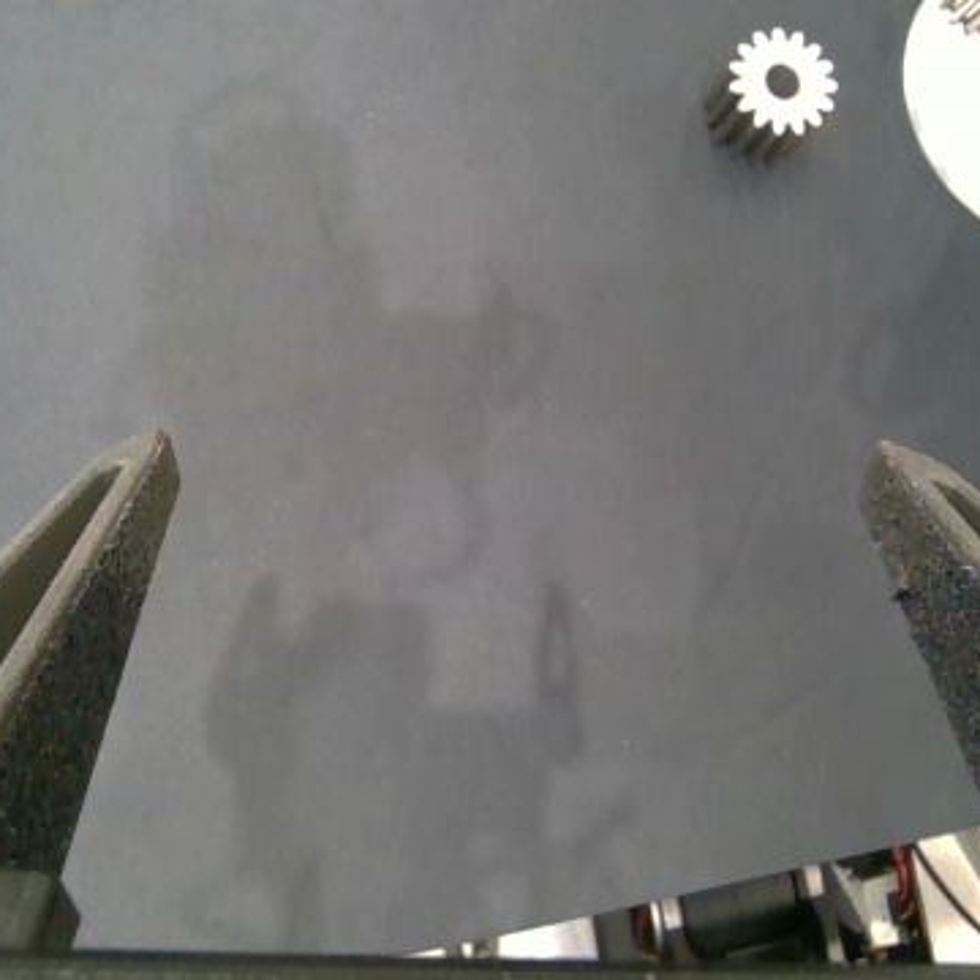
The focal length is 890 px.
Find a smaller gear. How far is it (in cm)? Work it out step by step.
Pixel: (769, 99)
Opposite edges: (730, 61), (810, 131)
Apparent span = √((810 − 730)² + (131 − 61)²) = 106 px
Physical span ≈ 4.1 cm
Distance = focal length × physical span / apparent span = 890 × 4.1 / 106 = 34.4 cm
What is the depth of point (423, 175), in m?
0.344
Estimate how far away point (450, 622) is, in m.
0.328
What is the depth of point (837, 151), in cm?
36.5
